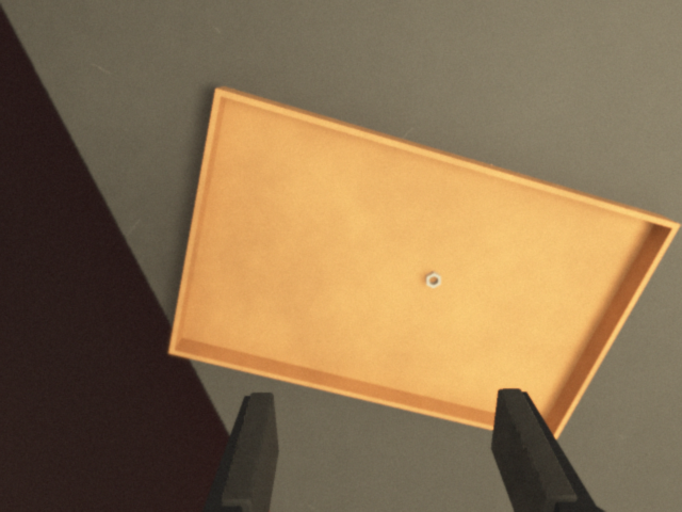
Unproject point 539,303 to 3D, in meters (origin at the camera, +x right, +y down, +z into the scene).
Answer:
(0.142, 0.034, 0.349)

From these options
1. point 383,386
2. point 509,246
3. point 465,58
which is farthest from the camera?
point 383,386

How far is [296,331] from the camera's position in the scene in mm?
358

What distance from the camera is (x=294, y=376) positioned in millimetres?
357

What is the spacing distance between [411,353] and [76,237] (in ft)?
2.237

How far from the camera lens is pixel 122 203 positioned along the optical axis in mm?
326

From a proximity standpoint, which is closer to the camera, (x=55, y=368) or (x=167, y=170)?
(x=167, y=170)

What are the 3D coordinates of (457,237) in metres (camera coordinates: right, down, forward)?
(0.079, -0.013, 0.330)

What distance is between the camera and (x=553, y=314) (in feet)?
1.154

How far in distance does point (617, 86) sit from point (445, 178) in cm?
11.4

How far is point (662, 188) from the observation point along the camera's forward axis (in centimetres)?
32.0

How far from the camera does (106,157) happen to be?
31.4cm

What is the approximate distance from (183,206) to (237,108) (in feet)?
0.248

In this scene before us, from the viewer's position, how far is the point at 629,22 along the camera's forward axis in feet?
0.928

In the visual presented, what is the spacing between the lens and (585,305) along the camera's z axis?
34.9cm

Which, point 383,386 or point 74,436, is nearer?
point 383,386

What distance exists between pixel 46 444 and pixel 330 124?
0.608 metres

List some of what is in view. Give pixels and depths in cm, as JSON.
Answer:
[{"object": "tray", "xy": [362, 249], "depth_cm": 33.4}, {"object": "nut", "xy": [433, 283], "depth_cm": 34.1}]
